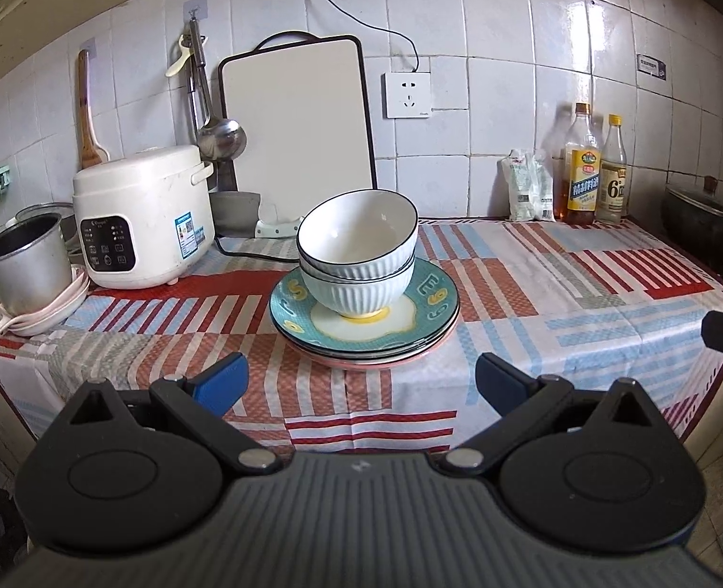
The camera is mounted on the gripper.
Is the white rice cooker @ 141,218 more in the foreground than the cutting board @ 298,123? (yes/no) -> yes
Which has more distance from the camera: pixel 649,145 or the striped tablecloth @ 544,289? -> pixel 649,145
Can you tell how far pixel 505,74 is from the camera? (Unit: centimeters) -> 56.5 centimeters
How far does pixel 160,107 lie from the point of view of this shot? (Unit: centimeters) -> 58.3 centimeters
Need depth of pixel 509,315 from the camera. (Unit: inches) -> 15.8 inches
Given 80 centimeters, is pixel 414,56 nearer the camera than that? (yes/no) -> yes
